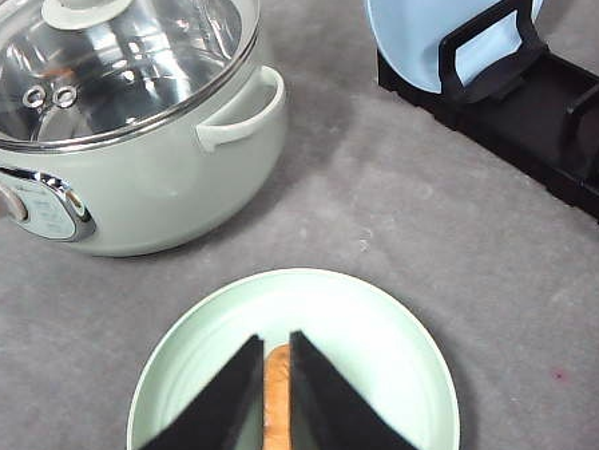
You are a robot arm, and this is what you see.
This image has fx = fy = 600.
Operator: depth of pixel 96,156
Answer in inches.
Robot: Approximately 14.9 inches.
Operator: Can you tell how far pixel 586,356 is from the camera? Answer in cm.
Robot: Its depth is about 39.4 centimetres.
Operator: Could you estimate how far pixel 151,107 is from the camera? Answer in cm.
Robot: I'd say 55.1 centimetres.
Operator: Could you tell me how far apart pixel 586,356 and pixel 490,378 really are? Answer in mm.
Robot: The distance is about 62 millimetres.
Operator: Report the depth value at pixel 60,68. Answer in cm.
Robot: Roughly 51.6 centimetres from the viewpoint.
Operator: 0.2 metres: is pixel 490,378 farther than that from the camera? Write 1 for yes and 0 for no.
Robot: 1
